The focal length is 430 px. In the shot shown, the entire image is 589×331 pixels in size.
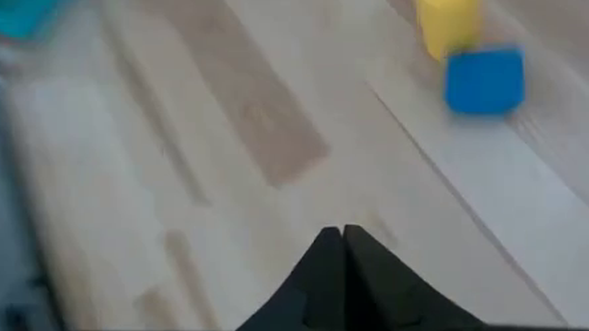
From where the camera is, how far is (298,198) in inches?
10.82

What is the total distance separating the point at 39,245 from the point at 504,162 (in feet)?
1.165

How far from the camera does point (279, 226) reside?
0.901 feet

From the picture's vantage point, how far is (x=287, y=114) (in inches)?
11.59

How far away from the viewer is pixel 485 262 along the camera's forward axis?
0.732 feet

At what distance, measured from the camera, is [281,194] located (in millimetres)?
280

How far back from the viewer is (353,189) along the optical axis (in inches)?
10.33

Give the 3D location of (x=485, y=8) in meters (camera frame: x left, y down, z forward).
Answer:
(-0.115, -0.094, 0.259)

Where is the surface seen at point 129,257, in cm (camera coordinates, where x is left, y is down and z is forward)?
(12.1, 6.8, 31.6)

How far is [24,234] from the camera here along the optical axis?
0.366 m

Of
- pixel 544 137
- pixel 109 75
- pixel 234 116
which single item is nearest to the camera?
pixel 544 137

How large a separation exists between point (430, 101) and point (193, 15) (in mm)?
209

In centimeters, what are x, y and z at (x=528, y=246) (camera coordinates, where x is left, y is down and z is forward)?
(-11.9, 4.1, 21.7)

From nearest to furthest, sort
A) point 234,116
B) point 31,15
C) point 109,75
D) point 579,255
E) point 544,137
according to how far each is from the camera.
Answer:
point 579,255
point 544,137
point 234,116
point 109,75
point 31,15

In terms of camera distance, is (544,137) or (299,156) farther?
(299,156)

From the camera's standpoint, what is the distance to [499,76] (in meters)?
0.224

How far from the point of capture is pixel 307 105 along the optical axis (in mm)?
290

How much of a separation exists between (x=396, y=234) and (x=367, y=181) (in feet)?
0.119

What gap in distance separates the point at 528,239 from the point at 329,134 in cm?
12.8

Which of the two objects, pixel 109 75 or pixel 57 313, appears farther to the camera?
pixel 109 75

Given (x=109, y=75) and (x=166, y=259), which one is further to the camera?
(x=109, y=75)

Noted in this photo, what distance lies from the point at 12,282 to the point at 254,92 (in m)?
0.257
